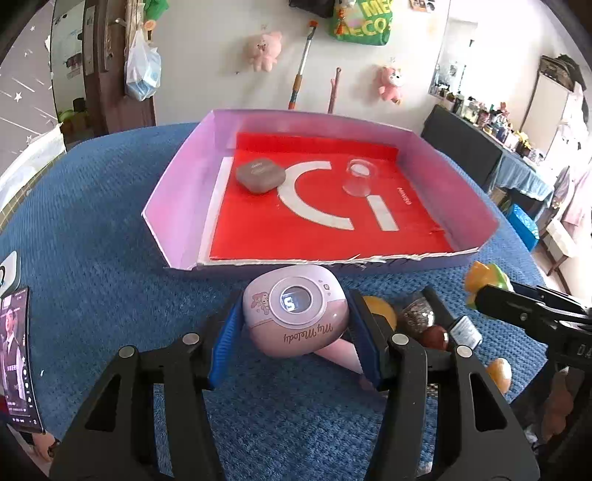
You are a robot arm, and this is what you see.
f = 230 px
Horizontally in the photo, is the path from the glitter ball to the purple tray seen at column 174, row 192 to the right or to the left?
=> Left.
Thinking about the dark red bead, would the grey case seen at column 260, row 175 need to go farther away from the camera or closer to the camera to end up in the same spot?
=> Closer.
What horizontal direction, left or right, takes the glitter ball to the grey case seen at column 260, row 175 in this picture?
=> Left.
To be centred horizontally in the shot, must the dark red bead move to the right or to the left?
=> Left.
